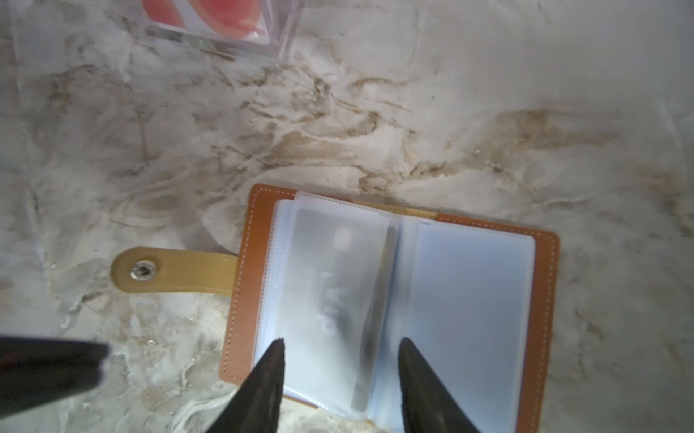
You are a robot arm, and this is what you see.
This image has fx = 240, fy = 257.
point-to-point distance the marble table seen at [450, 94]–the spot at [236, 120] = 12.4 centimetres.
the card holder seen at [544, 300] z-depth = 11.3 centimetres.
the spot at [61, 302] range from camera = 15.9 centimetres.
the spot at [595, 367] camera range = 11.1 centimetres.
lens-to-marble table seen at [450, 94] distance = 13.0 centimetres.
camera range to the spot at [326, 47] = 14.3 centimetres.
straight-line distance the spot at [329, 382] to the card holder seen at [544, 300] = 11.0 centimetres.
